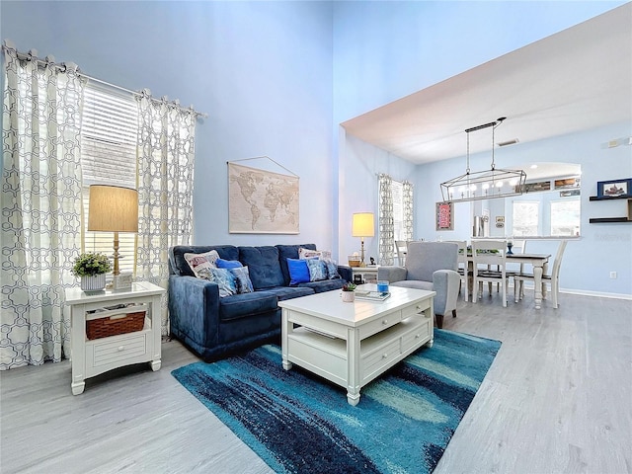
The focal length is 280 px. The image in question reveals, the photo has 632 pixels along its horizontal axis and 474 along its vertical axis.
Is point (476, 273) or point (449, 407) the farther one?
point (476, 273)

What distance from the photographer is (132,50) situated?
2672mm

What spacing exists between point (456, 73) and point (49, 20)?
3.85 meters

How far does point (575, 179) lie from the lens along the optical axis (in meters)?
5.93

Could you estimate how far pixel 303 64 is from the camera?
4.27 meters

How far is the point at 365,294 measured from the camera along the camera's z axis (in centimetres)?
228

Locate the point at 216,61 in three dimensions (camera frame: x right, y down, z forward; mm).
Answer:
(-1164, -2055, 3295)

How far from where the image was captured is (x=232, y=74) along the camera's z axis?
11.3ft

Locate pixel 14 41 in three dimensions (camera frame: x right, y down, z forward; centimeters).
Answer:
(-226, -146, 210)

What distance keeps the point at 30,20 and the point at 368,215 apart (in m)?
3.89

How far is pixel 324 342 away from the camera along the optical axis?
1.92m

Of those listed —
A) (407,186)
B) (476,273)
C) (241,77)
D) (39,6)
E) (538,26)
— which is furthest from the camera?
(407,186)

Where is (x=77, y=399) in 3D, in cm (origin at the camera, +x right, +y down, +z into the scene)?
(-146, 99, 172)

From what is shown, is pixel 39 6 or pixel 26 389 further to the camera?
pixel 39 6

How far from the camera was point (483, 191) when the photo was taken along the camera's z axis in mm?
6395

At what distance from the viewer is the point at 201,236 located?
3.18m

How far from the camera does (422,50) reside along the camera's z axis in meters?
3.50

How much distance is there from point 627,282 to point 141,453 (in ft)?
21.6

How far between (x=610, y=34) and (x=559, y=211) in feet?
15.5

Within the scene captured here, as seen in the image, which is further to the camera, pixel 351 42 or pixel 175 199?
pixel 351 42

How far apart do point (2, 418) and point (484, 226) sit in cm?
782

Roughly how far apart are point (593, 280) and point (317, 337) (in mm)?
5490

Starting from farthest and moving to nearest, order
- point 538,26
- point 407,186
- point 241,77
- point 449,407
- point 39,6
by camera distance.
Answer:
point 407,186, point 241,77, point 538,26, point 39,6, point 449,407
